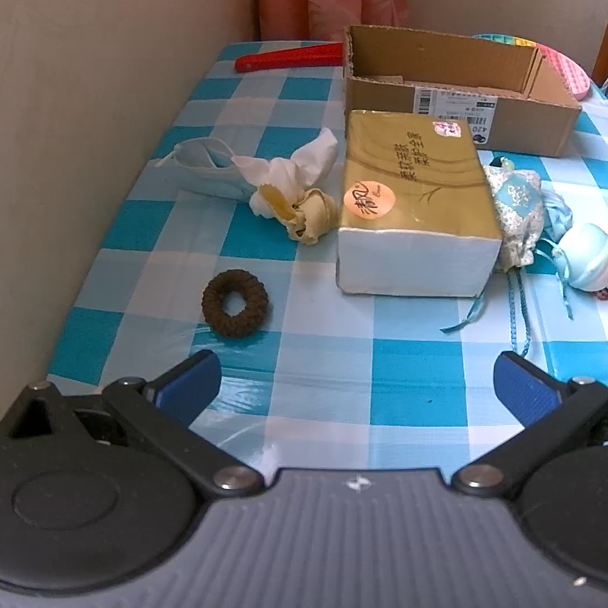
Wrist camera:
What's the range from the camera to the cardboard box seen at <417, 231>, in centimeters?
22.5 cm

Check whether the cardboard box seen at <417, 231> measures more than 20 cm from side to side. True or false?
False

